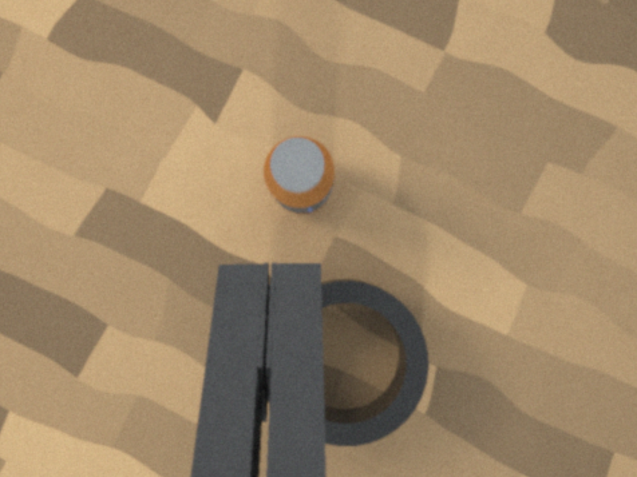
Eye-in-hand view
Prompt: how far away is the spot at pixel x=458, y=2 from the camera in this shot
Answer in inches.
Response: 21.3 inches

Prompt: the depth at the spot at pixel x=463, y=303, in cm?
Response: 53.5 centimeters

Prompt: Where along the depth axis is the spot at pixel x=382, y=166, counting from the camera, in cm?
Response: 53.8 centimeters

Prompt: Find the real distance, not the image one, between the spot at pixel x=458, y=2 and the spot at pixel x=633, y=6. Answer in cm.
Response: 12.5 centimeters

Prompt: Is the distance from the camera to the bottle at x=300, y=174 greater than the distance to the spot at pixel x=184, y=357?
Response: no

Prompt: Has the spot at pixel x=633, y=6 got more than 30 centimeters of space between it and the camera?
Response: yes

